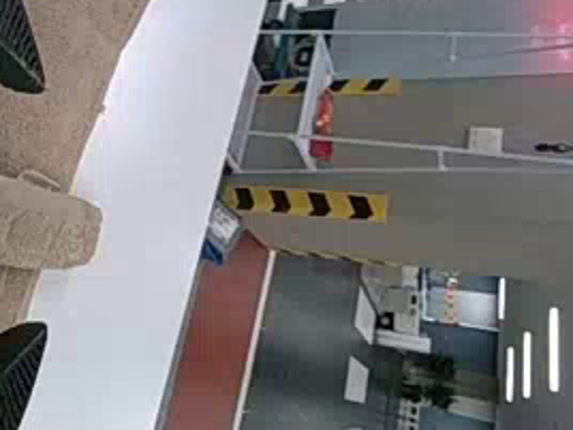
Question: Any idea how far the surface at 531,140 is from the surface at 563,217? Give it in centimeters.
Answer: It's about 34.4 centimeters.

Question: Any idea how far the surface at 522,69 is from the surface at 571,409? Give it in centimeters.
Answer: It's about 605.4 centimeters.

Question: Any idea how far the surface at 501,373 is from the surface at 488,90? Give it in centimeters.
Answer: It's about 1239.5 centimeters.

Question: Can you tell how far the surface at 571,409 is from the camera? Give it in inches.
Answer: Maybe 258.3 inches.

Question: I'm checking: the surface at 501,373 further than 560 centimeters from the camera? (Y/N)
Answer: Y

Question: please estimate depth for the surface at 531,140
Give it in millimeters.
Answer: It's about 1996 millimeters away.

